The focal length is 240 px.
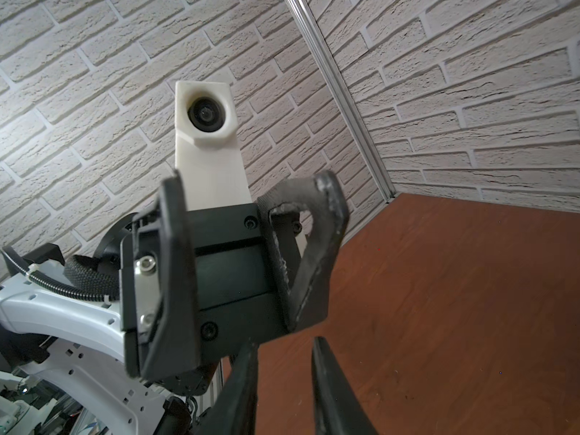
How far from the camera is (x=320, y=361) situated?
0.263 ft

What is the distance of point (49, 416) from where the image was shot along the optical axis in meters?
0.935

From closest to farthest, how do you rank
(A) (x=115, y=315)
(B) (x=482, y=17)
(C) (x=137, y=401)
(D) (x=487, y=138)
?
(A) (x=115, y=315)
(C) (x=137, y=401)
(B) (x=482, y=17)
(D) (x=487, y=138)

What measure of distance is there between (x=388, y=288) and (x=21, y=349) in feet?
1.889

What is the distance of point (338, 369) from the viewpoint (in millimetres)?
76

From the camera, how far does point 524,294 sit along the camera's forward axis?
37.5cm

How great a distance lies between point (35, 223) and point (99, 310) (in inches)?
20.43

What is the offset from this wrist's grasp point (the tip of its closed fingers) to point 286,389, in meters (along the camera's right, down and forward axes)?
(-0.004, 0.262, 0.383)

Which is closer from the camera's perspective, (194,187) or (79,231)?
(194,187)

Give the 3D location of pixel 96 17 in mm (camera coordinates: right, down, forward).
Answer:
(-433, -420, 525)

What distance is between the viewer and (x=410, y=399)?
1.156ft

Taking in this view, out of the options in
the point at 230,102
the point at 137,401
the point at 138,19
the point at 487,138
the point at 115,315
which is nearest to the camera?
the point at 230,102

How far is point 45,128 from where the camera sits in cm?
53.0

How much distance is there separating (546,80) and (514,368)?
15.44 inches

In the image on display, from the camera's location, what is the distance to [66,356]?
313mm

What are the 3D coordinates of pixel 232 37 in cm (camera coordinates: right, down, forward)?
(-15.2, -44.3, 62.9)

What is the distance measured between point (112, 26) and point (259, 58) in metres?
0.343

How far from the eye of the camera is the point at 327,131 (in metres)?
0.764

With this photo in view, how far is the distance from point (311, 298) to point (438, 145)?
25.65 inches

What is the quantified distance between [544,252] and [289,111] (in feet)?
2.032

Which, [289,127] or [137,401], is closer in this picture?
[137,401]

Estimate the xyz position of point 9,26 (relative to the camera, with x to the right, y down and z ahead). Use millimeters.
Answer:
(-585, -374, 483)

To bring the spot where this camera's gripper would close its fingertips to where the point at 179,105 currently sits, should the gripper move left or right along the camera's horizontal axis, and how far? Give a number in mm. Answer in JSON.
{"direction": "left", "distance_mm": 57}

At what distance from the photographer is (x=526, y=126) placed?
433 mm

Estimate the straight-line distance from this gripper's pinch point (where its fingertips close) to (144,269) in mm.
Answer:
64

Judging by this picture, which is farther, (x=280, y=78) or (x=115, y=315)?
(x=280, y=78)

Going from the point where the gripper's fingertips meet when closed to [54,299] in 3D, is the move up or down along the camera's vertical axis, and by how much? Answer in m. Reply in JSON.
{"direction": "down", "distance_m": 0.032}
